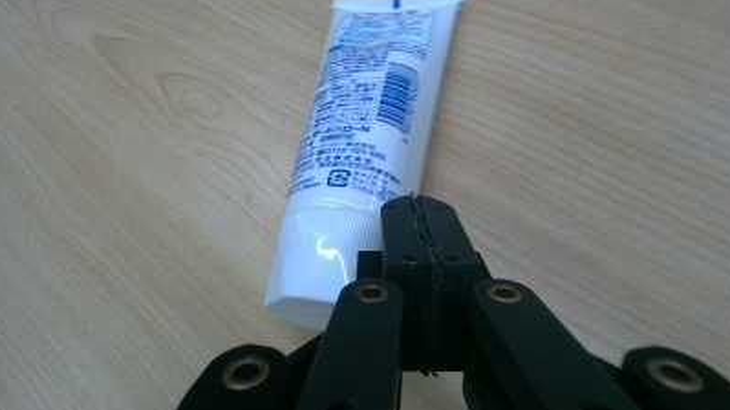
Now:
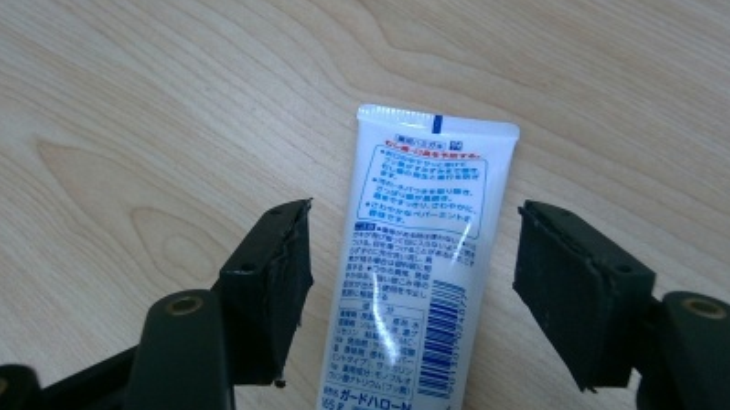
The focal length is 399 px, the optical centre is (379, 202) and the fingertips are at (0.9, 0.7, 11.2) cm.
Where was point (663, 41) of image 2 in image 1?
out of view
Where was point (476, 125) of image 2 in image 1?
out of view
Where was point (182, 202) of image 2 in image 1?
[202, 68]
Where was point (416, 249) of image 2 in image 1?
[375, 51]
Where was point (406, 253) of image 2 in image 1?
[367, 54]
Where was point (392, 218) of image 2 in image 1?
[357, 43]
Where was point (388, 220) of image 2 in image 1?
[354, 43]
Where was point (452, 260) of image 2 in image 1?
[405, 53]
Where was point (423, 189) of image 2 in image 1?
[384, 31]
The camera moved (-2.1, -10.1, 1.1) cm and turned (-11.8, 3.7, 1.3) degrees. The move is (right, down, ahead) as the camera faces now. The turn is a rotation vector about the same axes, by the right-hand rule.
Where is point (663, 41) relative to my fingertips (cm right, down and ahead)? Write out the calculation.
In image 1: out of view, so can't triangulate
Depth by eye ≈ 16.1 cm
Right of the camera ≈ 11.6 cm
Down from the camera ≈ -6.6 cm
Offset = (right, down, depth) - fingertips = (11.6, -6.6, 16.1) - (0.9, 0.7, 11.2) = (10.7, -7.3, 4.9) cm
Would the fingertips close on that exact spot? no
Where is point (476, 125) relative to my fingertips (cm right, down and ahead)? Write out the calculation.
In image 1: out of view, so can't triangulate
Depth by eye ≈ 14.9 cm
Right of the camera = (x - centre x) * depth / focal length = (476 - 379) * 14.9 / 399 = 3.6 cm
Down from the camera = (y - centre y) * depth / focal length = (125 - 202) * 14.9 / 399 = -2.9 cm
Offset = (right, down, depth) - fingertips = (3.6, -2.9, 14.9) - (0.9, 0.7, 11.2) = (2.7, -3.6, 3.7) cm
Would the fingertips close on that exact spot? no
